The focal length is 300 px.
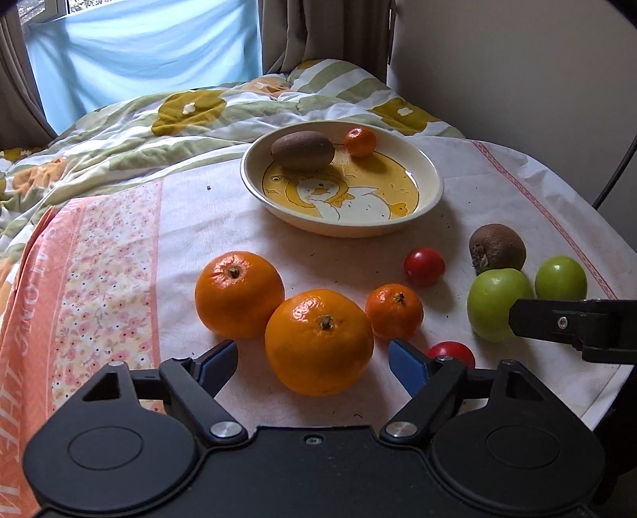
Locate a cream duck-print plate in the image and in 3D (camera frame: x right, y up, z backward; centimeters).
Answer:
[432, 175], at (12.1, 10.3, -27.4)

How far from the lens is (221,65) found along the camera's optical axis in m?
1.124

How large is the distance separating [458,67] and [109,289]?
4.030 feet

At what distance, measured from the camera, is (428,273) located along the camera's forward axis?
8.30 inches

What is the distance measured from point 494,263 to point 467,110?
1003 mm

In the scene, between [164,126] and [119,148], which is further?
[164,126]

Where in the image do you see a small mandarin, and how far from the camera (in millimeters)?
[360, 142], 306 millimeters

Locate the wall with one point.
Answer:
(518, 60)

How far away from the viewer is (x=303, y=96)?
2.709ft

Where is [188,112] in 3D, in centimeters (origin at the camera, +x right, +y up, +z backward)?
(-39.1, 51.2, -76.8)

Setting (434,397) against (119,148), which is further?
(119,148)

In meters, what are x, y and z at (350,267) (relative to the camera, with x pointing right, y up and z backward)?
(0.029, 0.007, -0.234)

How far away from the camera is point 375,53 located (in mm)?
1109

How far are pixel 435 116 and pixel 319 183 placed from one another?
1078 mm

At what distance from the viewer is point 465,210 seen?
0.288 m

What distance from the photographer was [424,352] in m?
0.190

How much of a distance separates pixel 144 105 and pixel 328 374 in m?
1.126

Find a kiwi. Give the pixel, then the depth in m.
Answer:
[303, 150], 0.281 m

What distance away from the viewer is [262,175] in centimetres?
29.1

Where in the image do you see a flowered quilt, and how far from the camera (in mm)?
(120, 136), 740 mm

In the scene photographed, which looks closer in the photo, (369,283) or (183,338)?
(183,338)

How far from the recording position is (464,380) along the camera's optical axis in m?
0.085
